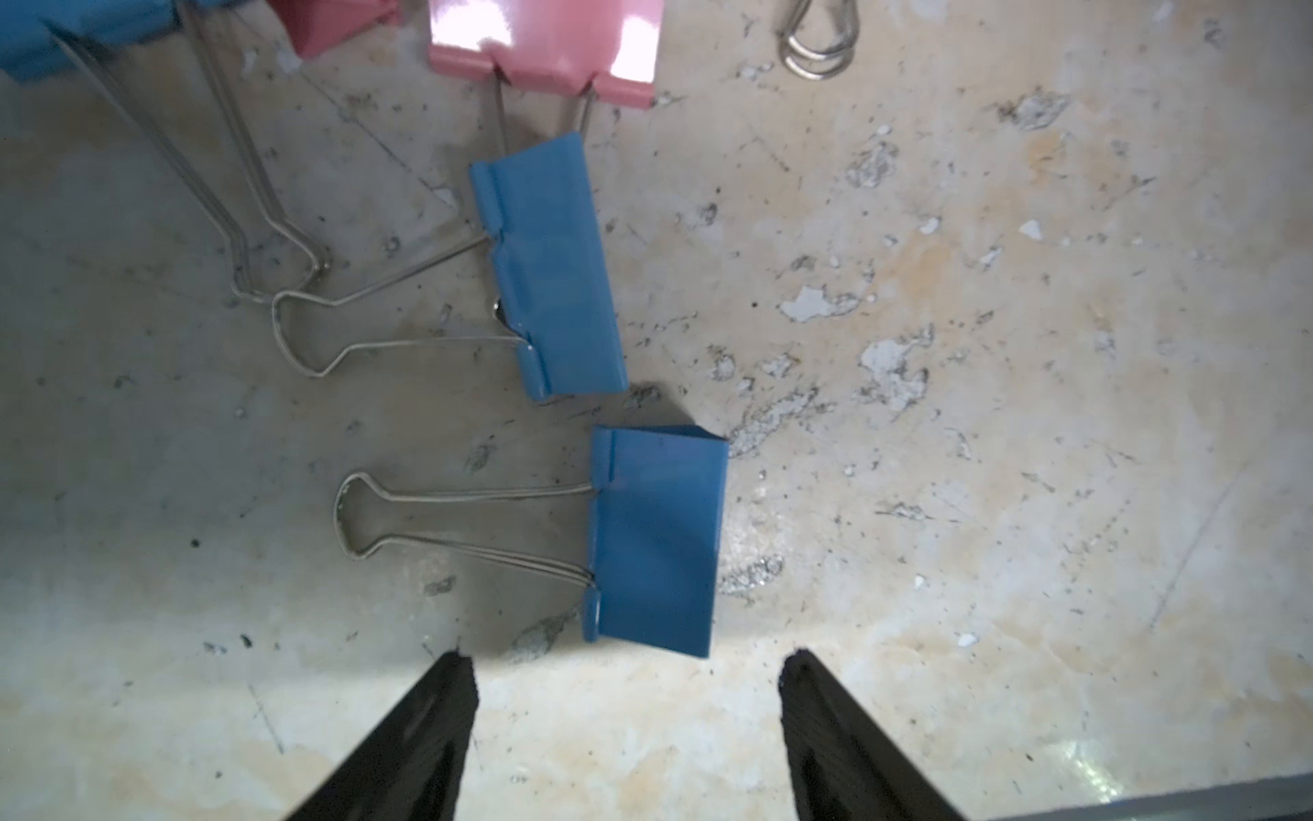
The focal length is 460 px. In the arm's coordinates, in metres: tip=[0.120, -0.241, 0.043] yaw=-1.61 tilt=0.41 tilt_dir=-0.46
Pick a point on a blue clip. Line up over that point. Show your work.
Blue clip: at (654, 540)
Where the gripper would land: (624, 622)
Error right in the image ≈ 0.007 m
Error up in the image ≈ 0.019 m
Image right, in the arm's axes = (cos(yaw), sin(yaw)) = (cos(-1.61), sin(-1.61)) = (-0.039, -0.999)
Image up, in the arm's axes = (-sin(yaw), cos(yaw)) = (0.999, -0.039)
Move = error right · image right + error up · image up = 0.007 · (-0.039, -0.999) + 0.019 · (0.999, -0.039) = (0.019, -0.008) m
New position = tip + move = (0.120, -0.241) + (0.019, -0.008) = (0.139, -0.249) m
Length of the move = √(0.019² + (-0.008)²) = 0.021 m
Lined up already (within 0.02 m)? 0.021 ≥ 0.02, so no
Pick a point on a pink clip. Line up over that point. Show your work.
Pink clip: at (547, 50)
Where the gripper would land: (624, 622)
Error right in the image ≈ -0.015 m
Error up in the image ≈ 0.126 m
Image right, in the arm's axes = (cos(yaw), sin(yaw)) = (cos(-1.61), sin(-1.61)) = (-0.039, -0.999)
Image up, in the arm's axes = (-sin(yaw), cos(yaw)) = (0.999, -0.039)
Move = error right · image right + error up · image up = -0.015 · (-0.039, -0.999) + 0.126 · (0.999, -0.039) = (0.126, 0.010) m
New position = tip + move = (0.120, -0.241) + (0.126, 0.010) = (0.246, -0.231) m
Length of the move = √(0.126² + 0.010²) = 0.126 m
Lined up already (within 0.02 m)? 0.126 ≥ 0.02, so no
